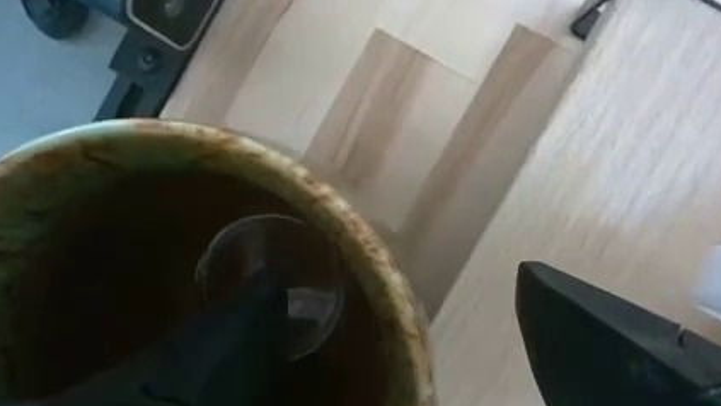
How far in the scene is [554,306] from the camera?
9.0 cm

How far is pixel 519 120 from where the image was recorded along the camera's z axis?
19.9cm

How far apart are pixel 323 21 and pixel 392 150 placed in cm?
5.4

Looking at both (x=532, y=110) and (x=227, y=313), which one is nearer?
(x=227, y=313)

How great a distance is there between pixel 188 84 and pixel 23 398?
0.119 meters

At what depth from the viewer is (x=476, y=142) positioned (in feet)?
0.657

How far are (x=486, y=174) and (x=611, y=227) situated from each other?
2.12 inches

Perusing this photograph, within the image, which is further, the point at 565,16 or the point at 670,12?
the point at 565,16

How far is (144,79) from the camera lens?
0.662 ft

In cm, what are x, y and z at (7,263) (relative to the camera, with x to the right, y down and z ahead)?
(-7.2, 1.2, 11.2)

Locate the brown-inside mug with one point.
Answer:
(126, 302)

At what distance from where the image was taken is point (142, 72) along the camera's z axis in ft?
0.660

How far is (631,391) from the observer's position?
7.2cm

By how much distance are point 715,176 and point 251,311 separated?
13.7 cm

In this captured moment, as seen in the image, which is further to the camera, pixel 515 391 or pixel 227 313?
pixel 515 391

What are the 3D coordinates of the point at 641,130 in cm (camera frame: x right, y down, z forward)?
(7.8, -2.0, 15.4)

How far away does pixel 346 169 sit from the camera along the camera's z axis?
0.203 meters

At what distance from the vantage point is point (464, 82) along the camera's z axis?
0.655 feet
